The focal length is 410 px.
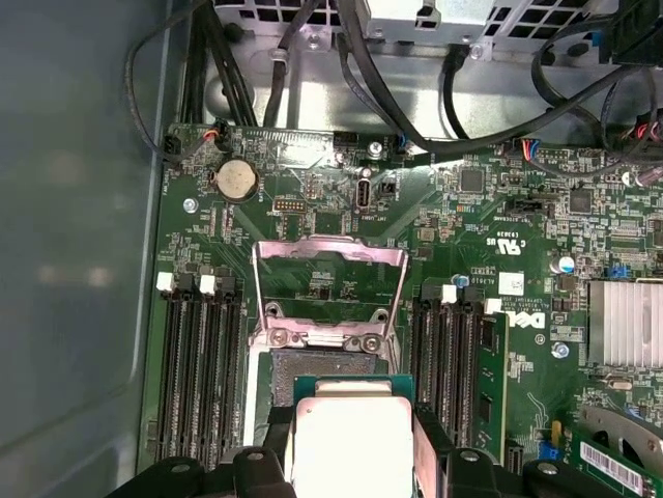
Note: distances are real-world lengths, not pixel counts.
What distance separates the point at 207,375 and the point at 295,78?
169 millimetres

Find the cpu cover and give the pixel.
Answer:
(329, 247)

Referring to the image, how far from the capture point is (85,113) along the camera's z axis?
0.495ft

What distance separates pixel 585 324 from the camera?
0.690 ft

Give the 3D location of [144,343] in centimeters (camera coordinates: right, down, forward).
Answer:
(-9.3, 4.6, 20.6)

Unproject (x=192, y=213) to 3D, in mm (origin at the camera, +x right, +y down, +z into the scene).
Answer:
(-71, -21, 214)

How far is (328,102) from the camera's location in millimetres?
233

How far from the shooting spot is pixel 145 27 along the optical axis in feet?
0.626

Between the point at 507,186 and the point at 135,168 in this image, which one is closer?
the point at 135,168

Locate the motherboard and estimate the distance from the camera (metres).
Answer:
(311, 197), 0.215 metres

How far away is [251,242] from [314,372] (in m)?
0.074

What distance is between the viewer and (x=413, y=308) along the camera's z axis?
0.208 metres

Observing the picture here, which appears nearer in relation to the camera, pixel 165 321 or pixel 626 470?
pixel 626 470

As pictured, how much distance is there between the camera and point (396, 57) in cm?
23.7

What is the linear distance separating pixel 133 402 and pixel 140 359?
0.80 inches

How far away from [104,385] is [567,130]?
27.0 centimetres

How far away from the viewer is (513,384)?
0.684 ft

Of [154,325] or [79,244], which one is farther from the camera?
[154,325]

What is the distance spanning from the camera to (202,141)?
0.195m
